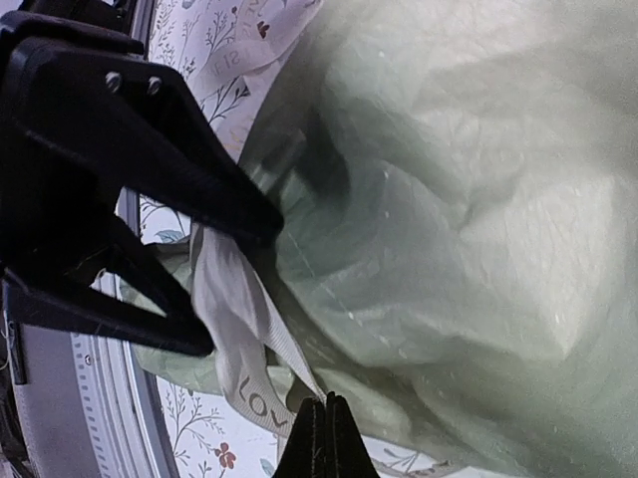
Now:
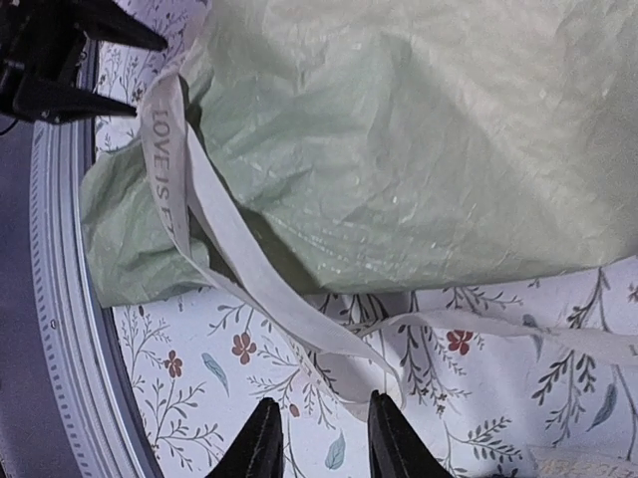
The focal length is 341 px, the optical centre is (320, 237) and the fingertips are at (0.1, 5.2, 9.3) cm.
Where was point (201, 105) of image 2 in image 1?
[282, 197]
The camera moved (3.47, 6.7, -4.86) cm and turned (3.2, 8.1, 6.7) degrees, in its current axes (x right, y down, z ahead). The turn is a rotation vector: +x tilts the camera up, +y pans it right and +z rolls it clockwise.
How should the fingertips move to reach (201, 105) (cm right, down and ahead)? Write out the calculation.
Same point in image 1: (282, 197)
Lens distortion: too large to triangulate
Depth by eye: about 16.8 cm
Right of the camera: about -6.5 cm
Down from the camera: about -7.2 cm
Offset = (right, down, depth) - fingertips = (-6.5, -7.2, 16.8) - (0.1, 5.2, 9.3) = (-6.6, -12.4, 7.5) cm
Between the fingers? no
